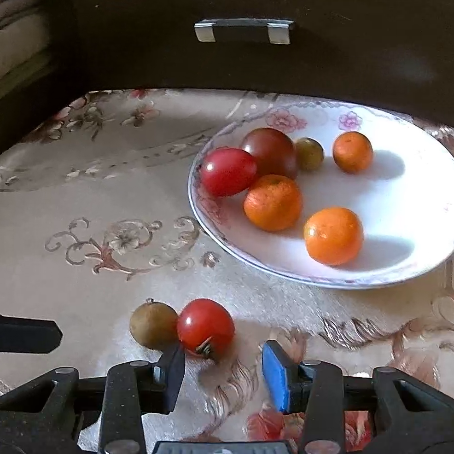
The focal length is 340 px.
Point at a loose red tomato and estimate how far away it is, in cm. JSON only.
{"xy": [206, 327], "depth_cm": 16.1}
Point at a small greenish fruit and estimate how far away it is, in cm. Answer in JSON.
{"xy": [310, 154], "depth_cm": 22.8}
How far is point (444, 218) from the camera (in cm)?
17.5
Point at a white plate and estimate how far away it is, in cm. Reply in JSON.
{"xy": [425, 235], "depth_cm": 17.9}
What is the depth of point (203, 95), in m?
0.330
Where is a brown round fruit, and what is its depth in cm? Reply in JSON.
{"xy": [153, 324], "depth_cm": 17.0}
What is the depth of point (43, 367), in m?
0.180
